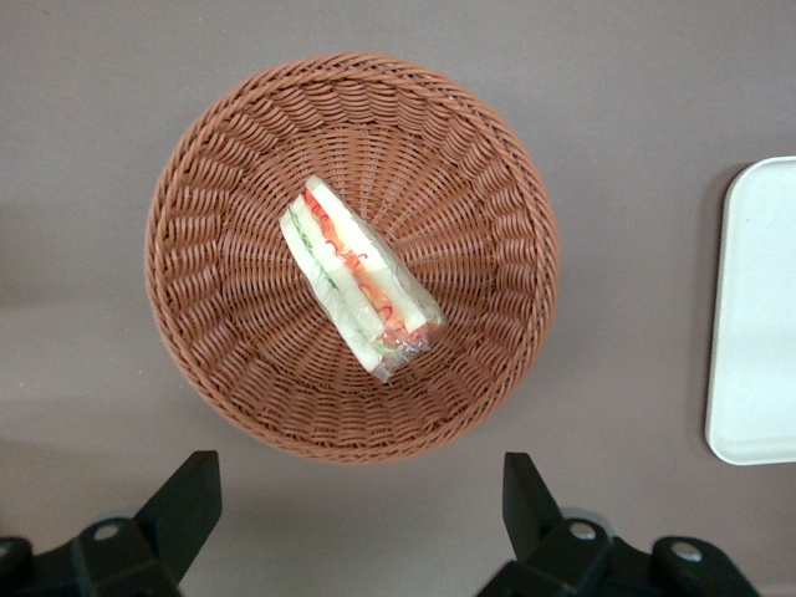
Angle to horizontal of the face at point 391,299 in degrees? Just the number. 38
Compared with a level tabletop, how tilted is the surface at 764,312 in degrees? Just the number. 0
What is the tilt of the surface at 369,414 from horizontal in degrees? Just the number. 60
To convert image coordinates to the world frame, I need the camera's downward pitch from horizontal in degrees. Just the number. 78
